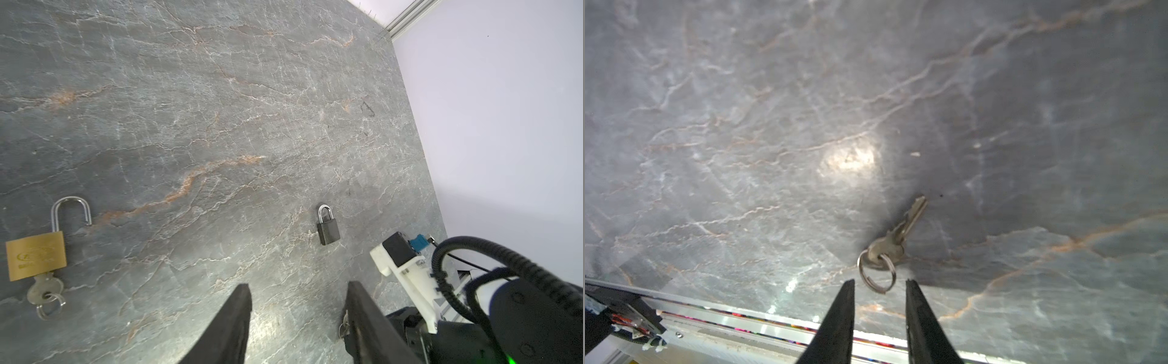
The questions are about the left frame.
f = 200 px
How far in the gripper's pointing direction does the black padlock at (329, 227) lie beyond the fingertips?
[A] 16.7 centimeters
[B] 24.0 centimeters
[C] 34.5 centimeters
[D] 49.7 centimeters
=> A
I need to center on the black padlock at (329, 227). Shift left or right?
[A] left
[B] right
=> B
